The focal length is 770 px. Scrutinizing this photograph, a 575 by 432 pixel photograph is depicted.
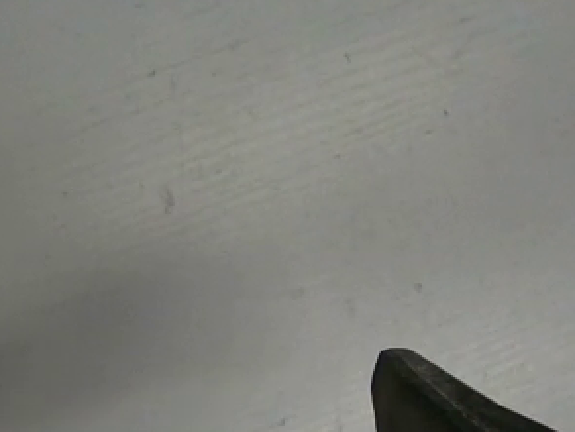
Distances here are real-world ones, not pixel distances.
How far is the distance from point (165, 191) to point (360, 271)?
0.070 metres

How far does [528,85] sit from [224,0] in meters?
0.107

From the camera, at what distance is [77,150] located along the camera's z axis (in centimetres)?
25.0

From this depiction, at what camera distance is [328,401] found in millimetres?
260

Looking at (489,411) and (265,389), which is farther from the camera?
(265,389)

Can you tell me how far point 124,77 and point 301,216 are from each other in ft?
0.244

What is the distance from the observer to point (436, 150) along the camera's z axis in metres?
0.270

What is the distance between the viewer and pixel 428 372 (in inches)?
5.09

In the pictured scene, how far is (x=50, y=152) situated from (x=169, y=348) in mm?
76

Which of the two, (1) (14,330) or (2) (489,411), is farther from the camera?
(1) (14,330)

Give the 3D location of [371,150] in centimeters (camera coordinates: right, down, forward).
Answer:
(2.7, -2.2, 26.6)

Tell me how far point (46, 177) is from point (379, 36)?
12.1 centimetres

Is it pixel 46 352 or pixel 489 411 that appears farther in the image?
pixel 46 352

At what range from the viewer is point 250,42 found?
261 mm

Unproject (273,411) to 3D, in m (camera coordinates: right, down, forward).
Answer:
(-0.005, 0.066, 0.257)

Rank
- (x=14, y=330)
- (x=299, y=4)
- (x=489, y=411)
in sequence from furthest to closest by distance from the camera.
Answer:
(x=299, y=4) → (x=14, y=330) → (x=489, y=411)

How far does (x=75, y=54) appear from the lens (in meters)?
0.251

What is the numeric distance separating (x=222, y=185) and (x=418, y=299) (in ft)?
0.251

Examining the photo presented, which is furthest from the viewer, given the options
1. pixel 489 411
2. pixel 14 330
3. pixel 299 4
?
pixel 299 4

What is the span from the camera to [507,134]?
0.274m

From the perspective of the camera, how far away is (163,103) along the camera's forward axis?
25.5cm

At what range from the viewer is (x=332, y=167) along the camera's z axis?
26.4 cm

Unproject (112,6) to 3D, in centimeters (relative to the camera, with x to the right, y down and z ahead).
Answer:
(-5.8, -6.9, 25.4)
